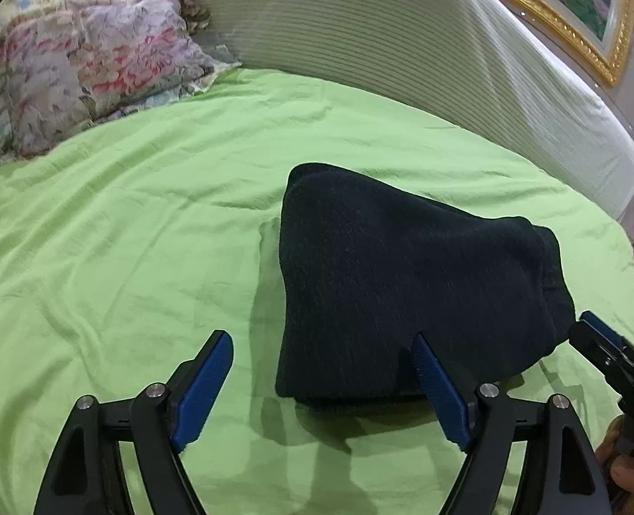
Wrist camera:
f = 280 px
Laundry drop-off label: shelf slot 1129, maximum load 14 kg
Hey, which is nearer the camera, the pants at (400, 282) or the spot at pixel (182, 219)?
The pants at (400, 282)
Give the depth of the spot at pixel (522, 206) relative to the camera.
368 mm
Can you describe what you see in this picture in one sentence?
A folded black piece of fabric is on a bed with a light green sheet, with a floral pillow, a ribbed pale headboard and part of a gold picture frame behind it, and gripper jaws in front.
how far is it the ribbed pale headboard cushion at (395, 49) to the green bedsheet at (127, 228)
498 mm
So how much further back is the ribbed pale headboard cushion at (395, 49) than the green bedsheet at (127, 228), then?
183 mm
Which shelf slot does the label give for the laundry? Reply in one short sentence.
The label gives shelf slot 1129.
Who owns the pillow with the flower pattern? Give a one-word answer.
Unknown
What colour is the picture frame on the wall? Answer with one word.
Gold
